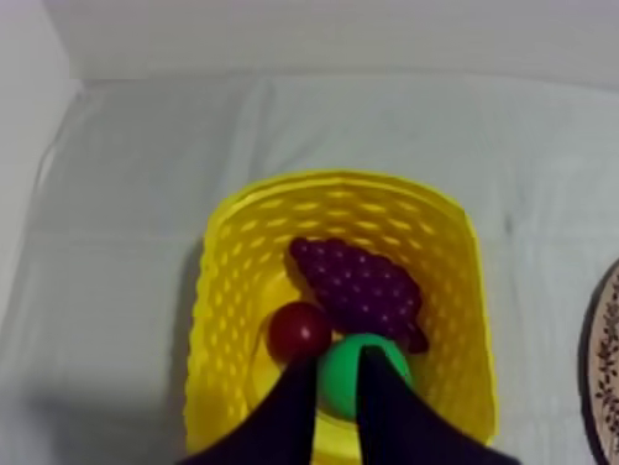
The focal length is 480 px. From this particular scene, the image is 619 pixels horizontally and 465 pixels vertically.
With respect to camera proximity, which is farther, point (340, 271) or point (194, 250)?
point (194, 250)

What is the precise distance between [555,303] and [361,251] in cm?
19.3

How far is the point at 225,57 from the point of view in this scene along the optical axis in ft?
1.77

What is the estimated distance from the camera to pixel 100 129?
0.53 metres

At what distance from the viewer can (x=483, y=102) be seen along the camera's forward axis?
517 millimetres

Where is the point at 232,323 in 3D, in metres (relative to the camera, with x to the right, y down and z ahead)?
(-0.056, 0.067, 0.345)

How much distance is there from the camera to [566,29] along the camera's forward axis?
0.46 m

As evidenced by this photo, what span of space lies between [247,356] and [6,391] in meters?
0.26

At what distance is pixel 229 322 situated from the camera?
33.8 cm

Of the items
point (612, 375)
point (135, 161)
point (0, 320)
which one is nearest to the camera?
point (612, 375)

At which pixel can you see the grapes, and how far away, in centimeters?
[356, 287], 36.6 centimeters

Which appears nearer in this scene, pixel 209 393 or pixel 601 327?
pixel 209 393

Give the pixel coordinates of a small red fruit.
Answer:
(298,330)

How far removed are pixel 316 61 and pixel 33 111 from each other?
341mm

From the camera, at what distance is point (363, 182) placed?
35.3cm

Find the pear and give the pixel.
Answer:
[341,372]

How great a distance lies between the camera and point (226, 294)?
335 millimetres

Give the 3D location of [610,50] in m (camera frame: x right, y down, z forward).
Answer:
(0.369, -0.227, 0.471)

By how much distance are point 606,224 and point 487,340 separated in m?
0.25

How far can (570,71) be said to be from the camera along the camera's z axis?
512 mm
